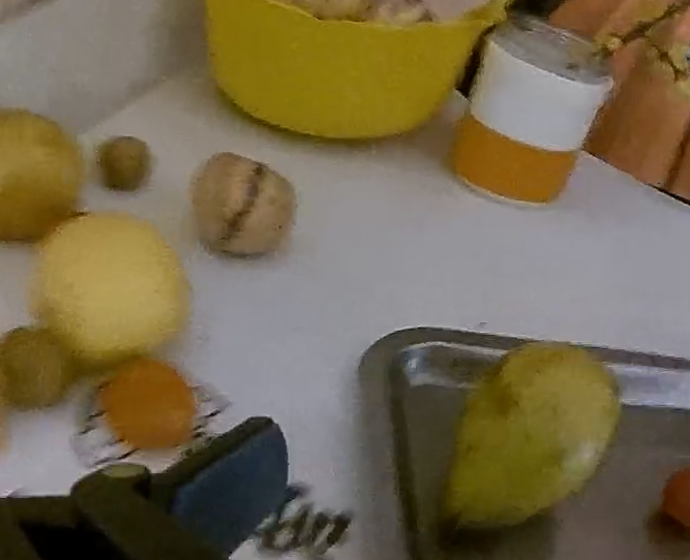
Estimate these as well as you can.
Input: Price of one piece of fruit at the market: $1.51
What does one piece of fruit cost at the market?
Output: $1.51
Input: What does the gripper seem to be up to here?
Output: Sorting or moving fruit-like items
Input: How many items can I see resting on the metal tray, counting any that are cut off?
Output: Two, one cut off
Input: For my depth test, please say which of the pear at 534,438 and pixel 611,502 is the farther object.
Output: pixel 611,502
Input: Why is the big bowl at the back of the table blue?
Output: The bowl at the back is actually yellow, not blue.
